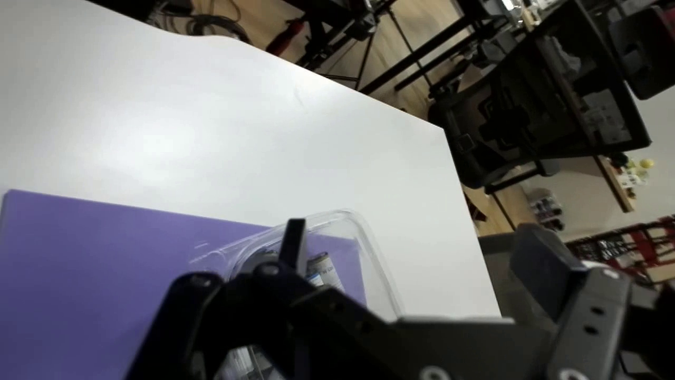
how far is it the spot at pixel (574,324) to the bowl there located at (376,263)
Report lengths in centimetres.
38.3 centimetres
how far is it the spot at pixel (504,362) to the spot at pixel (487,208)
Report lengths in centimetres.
250.6 centimetres
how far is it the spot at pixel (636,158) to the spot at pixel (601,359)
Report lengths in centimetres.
339.1 centimetres
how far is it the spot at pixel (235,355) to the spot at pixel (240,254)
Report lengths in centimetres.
8.9 centimetres
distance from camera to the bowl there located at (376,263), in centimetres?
46.6 centimetres
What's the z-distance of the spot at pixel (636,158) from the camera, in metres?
2.755 metres
